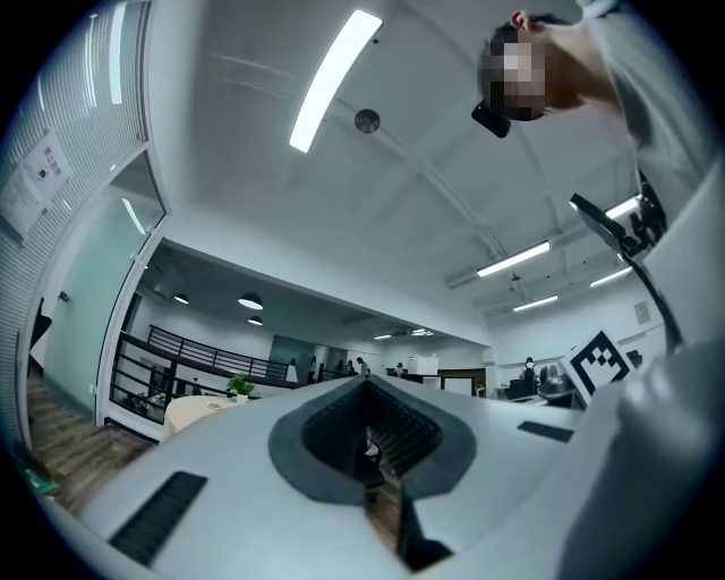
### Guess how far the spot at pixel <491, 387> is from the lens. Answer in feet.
Around 14.4 feet

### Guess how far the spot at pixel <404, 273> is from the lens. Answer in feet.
Around 11.1 feet

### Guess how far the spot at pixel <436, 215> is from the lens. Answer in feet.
Around 9.0 feet

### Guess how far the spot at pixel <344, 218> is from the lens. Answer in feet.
Around 9.6 feet

